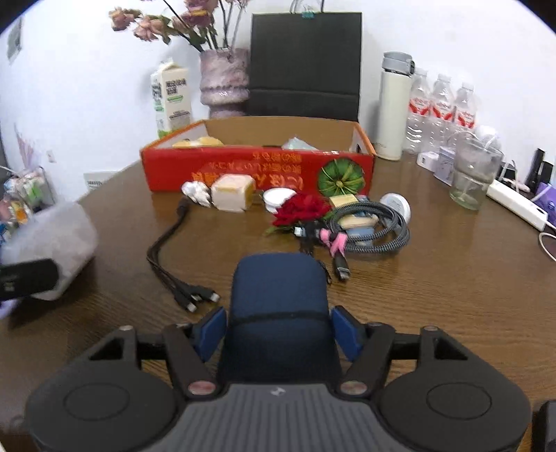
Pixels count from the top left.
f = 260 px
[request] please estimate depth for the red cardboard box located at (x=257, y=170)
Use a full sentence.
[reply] The distance between the camera and the red cardboard box located at (x=257, y=170) comes out to 12.3 inches.
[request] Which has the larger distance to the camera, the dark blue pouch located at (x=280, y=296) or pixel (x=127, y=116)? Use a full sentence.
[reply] In terms of distance to the camera, between the dark blue pouch located at (x=280, y=296) and pixel (x=127, y=116) the larger belongs to pixel (x=127, y=116).
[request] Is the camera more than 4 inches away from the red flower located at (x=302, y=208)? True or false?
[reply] True.
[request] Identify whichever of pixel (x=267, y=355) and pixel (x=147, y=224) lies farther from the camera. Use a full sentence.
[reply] As for pixel (x=267, y=355) and pixel (x=147, y=224), the farther away is pixel (x=147, y=224).
